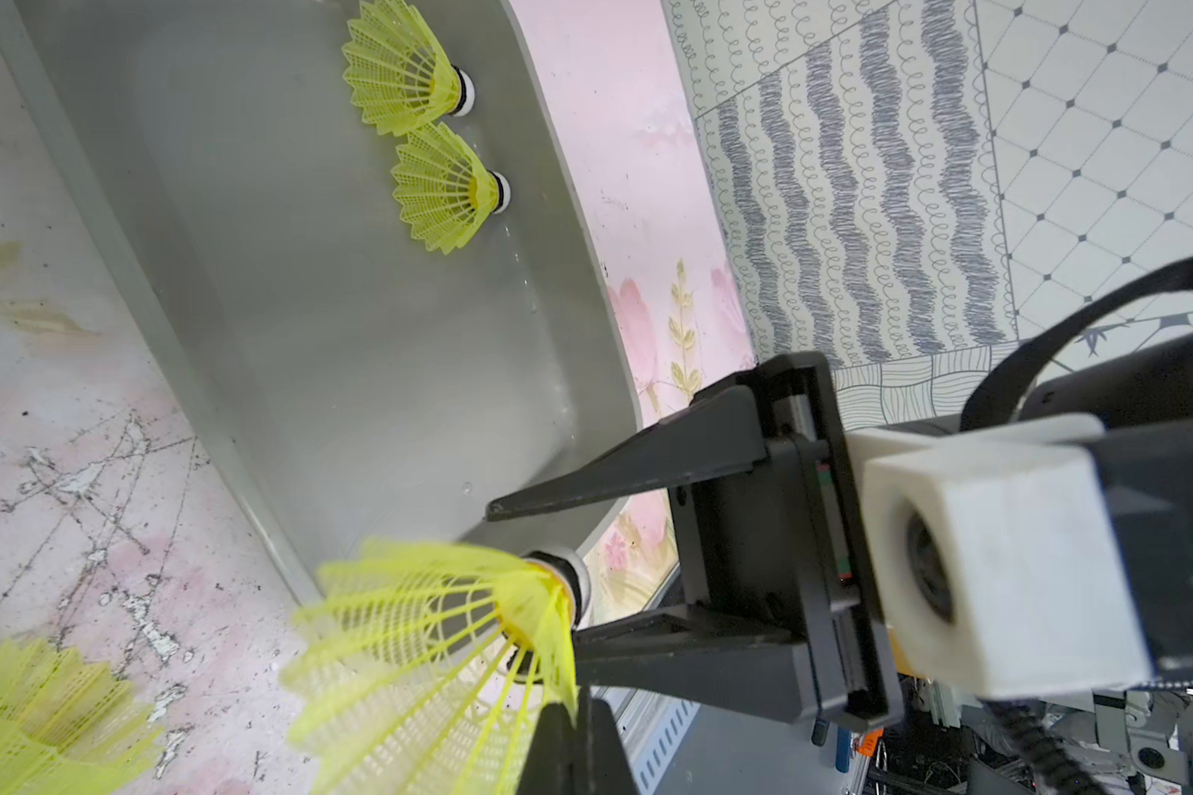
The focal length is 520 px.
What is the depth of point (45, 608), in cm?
20.3
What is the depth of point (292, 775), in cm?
26.1
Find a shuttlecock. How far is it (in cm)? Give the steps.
Pixel: (402, 76)
Endpoints: (354, 103), (436, 40)
Size in the image = sqrt((436 - 354)^2 + (103 - 40)^2) = 103 px
True size ≈ 6.2 cm
Depth = focal length * true size / size in the image = 520 * 6.2 / 103 = 31.3 cm
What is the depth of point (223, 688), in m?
0.243
